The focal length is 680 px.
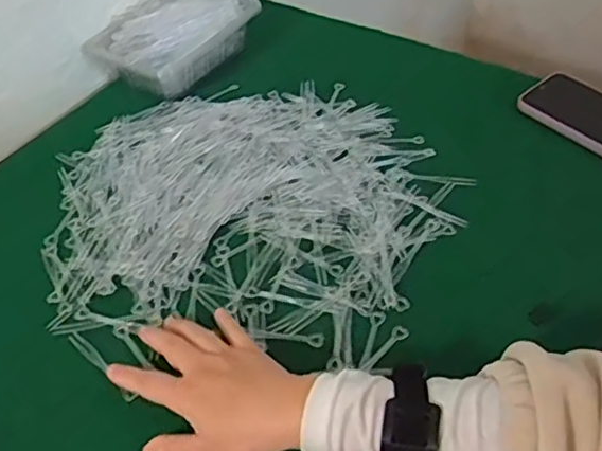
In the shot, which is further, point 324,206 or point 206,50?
point 206,50

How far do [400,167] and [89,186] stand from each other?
1.006 feet

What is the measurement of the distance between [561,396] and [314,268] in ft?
0.791

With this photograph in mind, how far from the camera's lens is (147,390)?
489 millimetres

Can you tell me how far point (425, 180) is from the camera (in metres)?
0.643

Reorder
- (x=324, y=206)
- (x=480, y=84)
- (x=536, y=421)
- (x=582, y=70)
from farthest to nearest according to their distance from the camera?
(x=582, y=70) → (x=480, y=84) → (x=324, y=206) → (x=536, y=421)

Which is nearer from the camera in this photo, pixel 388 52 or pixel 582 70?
pixel 388 52

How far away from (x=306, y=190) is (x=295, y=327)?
5.70 inches

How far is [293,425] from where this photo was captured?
441mm

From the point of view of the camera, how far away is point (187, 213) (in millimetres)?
630

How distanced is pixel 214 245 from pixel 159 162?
0.124 metres

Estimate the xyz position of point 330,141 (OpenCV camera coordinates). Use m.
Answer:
(0.030, -0.086, 0.683)

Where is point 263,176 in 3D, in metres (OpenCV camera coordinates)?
(-0.036, -0.048, 0.649)

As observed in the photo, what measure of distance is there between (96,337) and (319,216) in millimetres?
216

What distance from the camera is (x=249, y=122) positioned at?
2.322 feet

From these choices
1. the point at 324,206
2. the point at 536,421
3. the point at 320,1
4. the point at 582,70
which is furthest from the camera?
the point at 582,70

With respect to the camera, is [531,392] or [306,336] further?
[306,336]

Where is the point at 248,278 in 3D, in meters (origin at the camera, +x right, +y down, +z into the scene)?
(-0.045, 0.046, 0.585)

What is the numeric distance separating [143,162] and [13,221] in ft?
0.930

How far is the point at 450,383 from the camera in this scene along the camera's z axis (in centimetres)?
45.1

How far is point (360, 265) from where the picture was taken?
1.892ft

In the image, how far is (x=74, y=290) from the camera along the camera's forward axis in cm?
59.2

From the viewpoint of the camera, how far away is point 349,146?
0.677 metres
